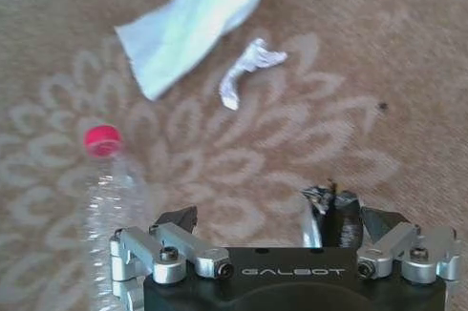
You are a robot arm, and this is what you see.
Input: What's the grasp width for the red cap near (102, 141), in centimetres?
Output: Approx. 3.3 centimetres.
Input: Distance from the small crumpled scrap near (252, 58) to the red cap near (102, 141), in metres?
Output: Approx. 0.162 metres.
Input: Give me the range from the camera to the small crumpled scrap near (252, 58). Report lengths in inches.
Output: Approx. 14.7 inches.
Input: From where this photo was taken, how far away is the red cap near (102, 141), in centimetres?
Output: Approx. 33.8 centimetres.
